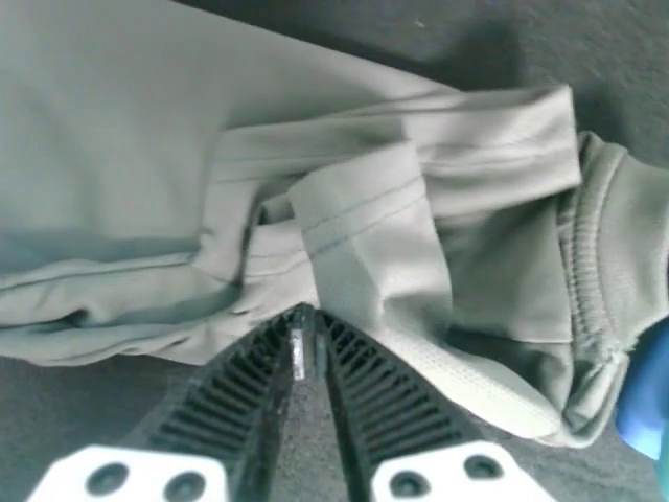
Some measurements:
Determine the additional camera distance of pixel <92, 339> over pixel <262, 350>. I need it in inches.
Pixel <92, 339> sits 2.6 inches further back.
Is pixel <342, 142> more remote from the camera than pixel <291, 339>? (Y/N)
Y.
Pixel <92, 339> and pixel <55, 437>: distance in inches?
Around 2.3 inches, point to point.
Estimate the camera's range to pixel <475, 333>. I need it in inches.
Estimated at 6.7 inches.
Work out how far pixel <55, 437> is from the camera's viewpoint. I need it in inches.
It's roughly 7.9 inches from the lens.
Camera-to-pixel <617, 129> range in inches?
That's 6.8 inches.
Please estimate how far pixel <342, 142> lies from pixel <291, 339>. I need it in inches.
About 2.9 inches, straight-line.
